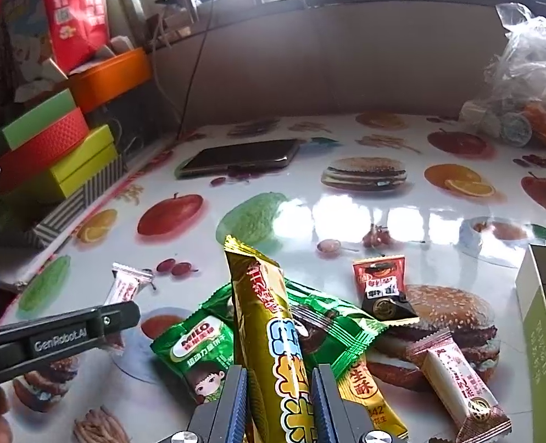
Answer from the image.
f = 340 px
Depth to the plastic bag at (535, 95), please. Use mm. 325 mm.
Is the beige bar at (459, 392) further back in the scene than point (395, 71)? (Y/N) N.
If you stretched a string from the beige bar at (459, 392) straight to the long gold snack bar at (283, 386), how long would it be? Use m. 0.098 m.
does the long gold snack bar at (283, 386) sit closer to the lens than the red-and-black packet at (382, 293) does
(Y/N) Y.
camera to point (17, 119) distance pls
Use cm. 38.9 cm.
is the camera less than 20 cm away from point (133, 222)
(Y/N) N.
